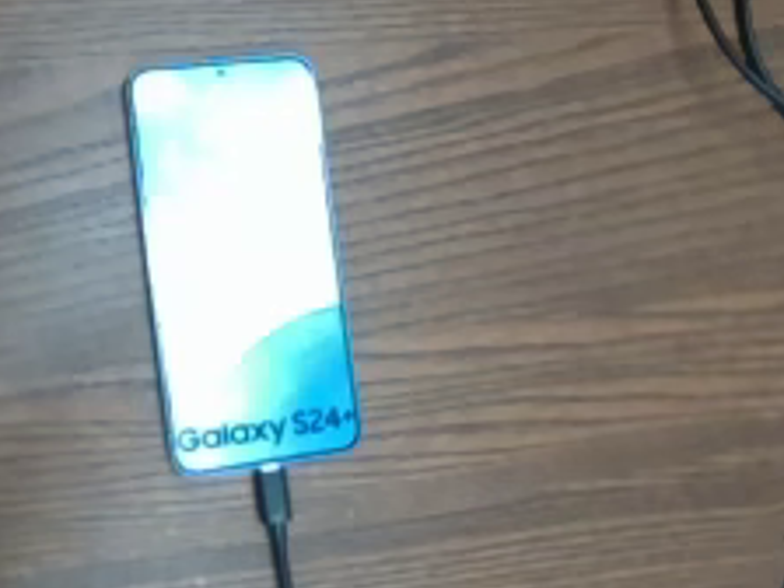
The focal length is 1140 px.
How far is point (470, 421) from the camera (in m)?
0.466
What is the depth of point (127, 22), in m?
0.451
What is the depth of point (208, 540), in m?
0.437
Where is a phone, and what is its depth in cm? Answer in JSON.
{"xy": [229, 138], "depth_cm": 44.7}
